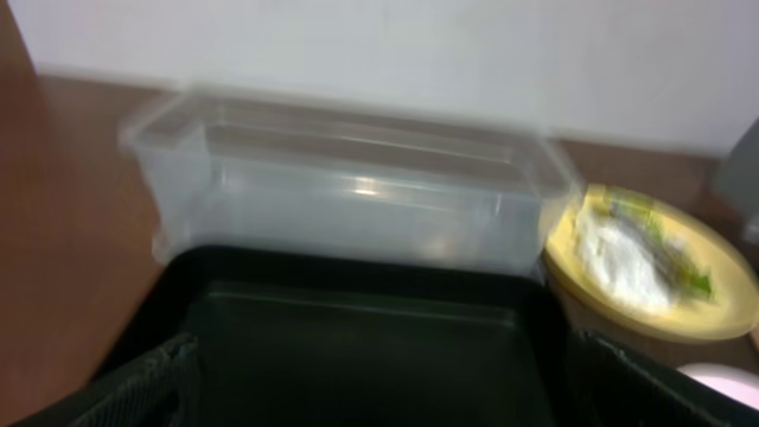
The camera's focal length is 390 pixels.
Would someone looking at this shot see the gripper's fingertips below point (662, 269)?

Yes.

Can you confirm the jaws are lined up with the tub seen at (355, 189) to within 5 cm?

Yes.

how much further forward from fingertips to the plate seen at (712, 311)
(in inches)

7.2 in.

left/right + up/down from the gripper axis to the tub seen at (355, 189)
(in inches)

Left by 0.7 in and down by 1.1 in.

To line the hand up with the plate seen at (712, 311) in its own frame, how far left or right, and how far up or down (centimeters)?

Right by 27.9 cm and down by 14.3 cm.

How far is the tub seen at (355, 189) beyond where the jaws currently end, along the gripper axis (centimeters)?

17.1 cm.

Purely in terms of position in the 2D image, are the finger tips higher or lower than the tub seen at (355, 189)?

Lower.

